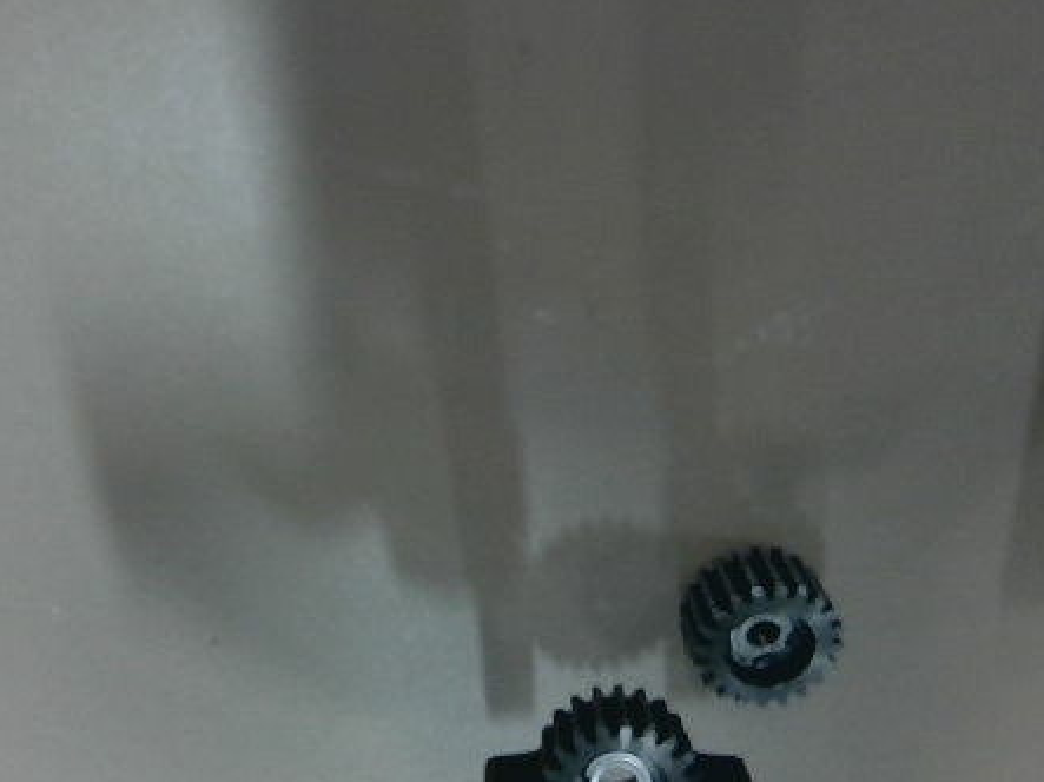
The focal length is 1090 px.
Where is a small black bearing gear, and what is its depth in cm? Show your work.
Pixel: (620, 759)
Opposite edges: (545, 776), (694, 776)
Size in the image = 694 - 545 = 149 px
Actual size: about 2.0 cm
Depth = focal length * actual size / size in the image = 1090 * 2.0 / 149 = 14.6 cm
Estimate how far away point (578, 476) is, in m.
0.153
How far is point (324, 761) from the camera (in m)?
0.171
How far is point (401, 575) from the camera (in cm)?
15.7
